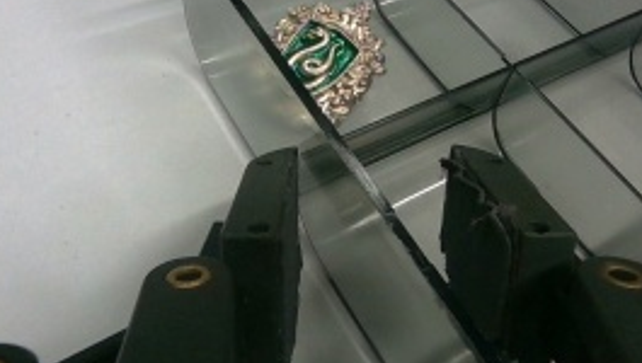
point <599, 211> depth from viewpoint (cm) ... 12.5
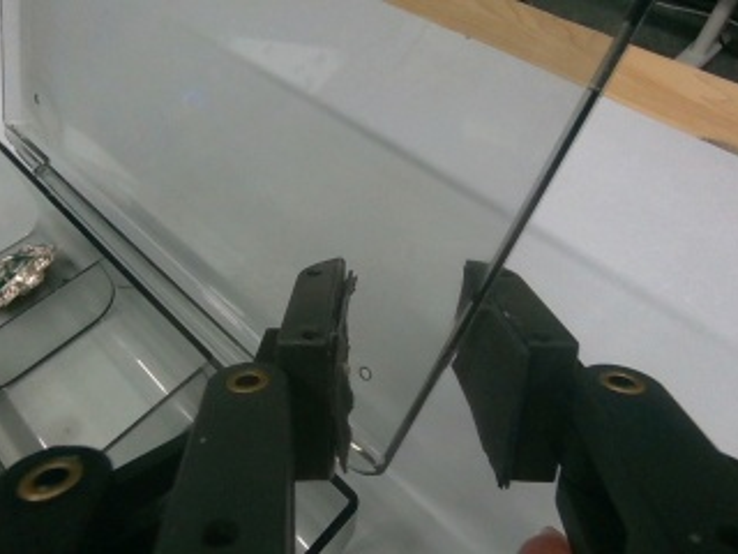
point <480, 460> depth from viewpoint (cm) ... 15.8
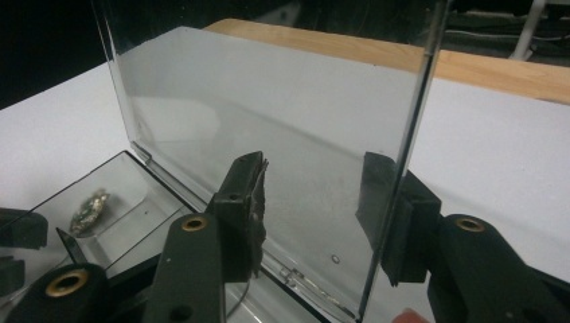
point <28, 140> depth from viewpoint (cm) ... 32.5
